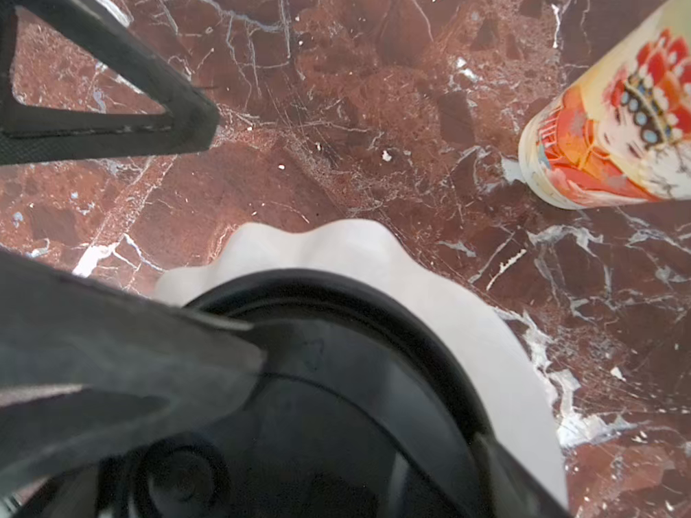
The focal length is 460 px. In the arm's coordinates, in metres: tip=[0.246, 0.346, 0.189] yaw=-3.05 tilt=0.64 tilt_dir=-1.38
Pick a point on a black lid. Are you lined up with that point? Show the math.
Black lid: at (321, 457)
Spot straight below the gripper: (289, 458)
Offset right in the image ≈ 0.006 m
Offset up in the image ≈ 0.003 m
Image right, in the arm's axes = (cos(yaw), sin(yaw)) = (cos(-3.05), sin(-3.05)) = (-0.996, -0.091)
Image up, in the arm's axes = (-sin(yaw), cos(yaw)) = (0.091, -0.996)
Move = offset right × image right + offset up × image up = 0.006 × (-0.996, -0.091) + 0.003 × (0.091, -0.996) = (-0.006, -0.004) m
Target = tip + move = (0.246, 0.346) + (-0.006, -0.004) = (0.240, 0.342) m
Distance to move = √((-0.006)² + (-0.004)²) = 0.007 m
Lined up (within 0.02 m)? 0.007 < 0.02, so yes
